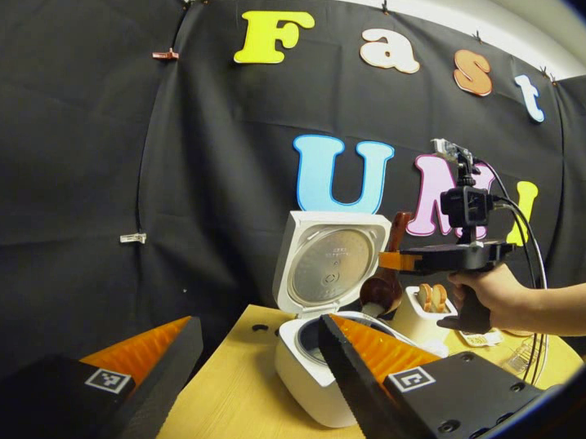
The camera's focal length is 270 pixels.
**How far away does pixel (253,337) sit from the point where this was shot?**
648 mm

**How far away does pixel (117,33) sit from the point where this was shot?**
441 mm

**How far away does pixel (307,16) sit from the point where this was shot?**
719 mm

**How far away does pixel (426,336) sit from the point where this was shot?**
525 mm

